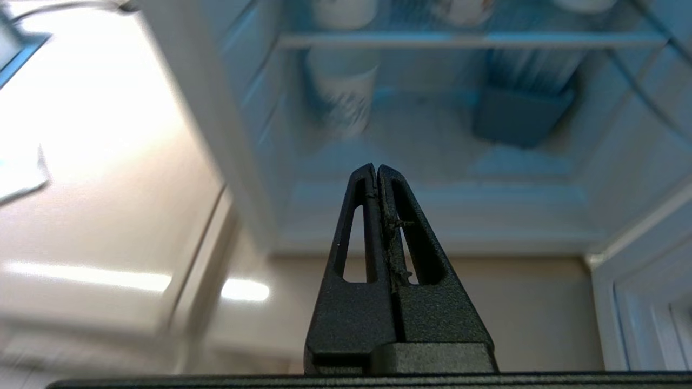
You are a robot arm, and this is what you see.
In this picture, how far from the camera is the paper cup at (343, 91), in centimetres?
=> Estimated at 36 cm.
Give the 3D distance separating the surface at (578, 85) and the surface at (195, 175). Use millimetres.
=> Close to 445 mm.
